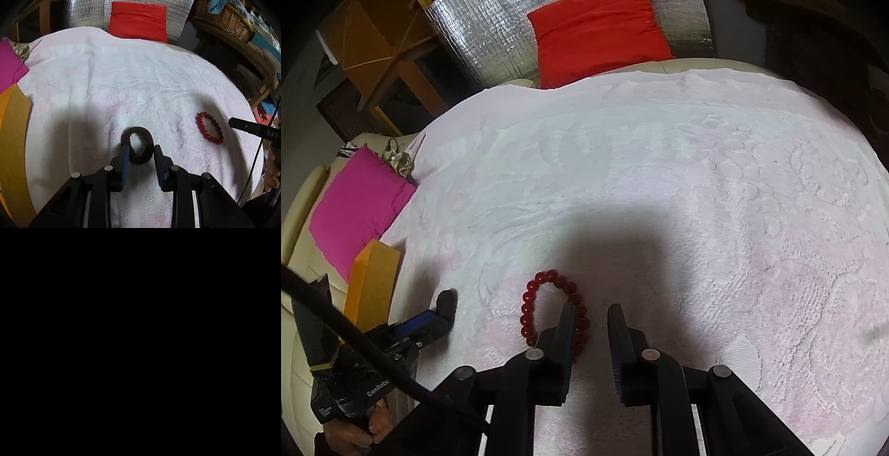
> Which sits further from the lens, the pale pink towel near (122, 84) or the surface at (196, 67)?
the surface at (196, 67)
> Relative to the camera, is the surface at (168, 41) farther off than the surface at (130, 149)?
yes
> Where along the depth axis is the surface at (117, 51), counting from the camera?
approximately 28.9 cm
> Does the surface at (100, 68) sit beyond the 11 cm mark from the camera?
yes
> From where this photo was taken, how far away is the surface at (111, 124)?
approximately 14.8 cm
